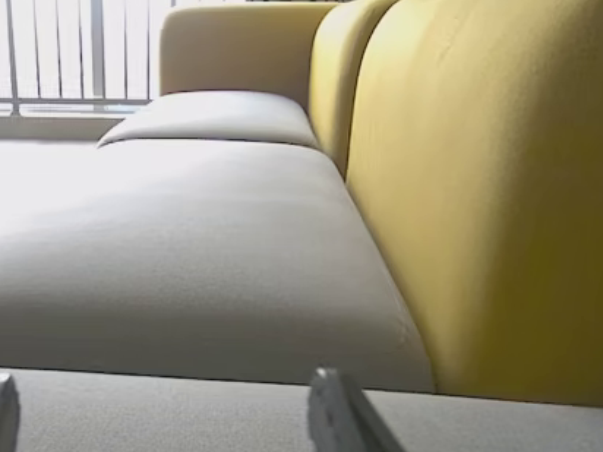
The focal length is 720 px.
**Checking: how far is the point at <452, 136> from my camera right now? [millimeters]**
738 millimeters

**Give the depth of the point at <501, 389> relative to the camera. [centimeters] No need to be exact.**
63 centimeters

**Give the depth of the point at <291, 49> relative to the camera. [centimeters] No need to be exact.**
245 centimeters

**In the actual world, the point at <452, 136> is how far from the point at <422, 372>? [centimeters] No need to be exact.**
23 centimeters

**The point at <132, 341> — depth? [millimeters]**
661 millimeters

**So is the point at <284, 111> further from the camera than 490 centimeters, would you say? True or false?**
false

